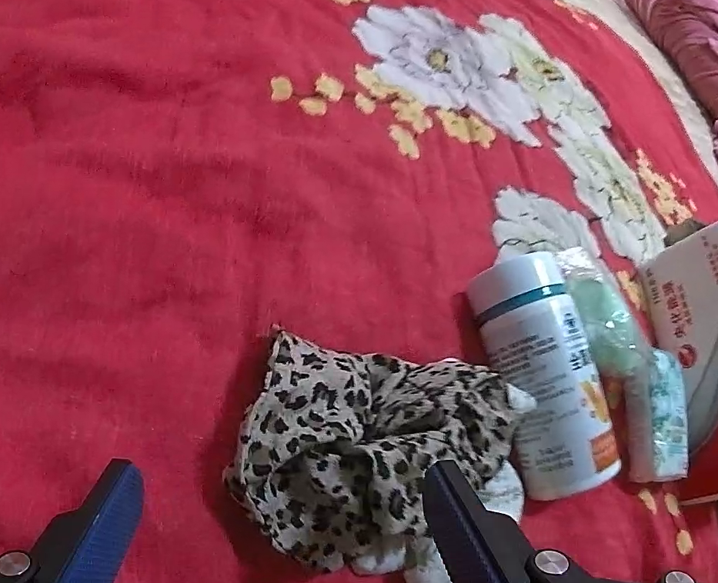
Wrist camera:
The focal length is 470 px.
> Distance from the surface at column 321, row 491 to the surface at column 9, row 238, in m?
Roughly 0.15 metres in a straight line.
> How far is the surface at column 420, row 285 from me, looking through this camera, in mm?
Roughly 217 millimetres.
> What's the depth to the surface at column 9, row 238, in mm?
147 millimetres from the camera.
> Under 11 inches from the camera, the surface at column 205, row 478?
Yep.
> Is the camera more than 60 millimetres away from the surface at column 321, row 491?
Yep.
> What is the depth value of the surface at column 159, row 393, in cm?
It's about 15 centimetres away.
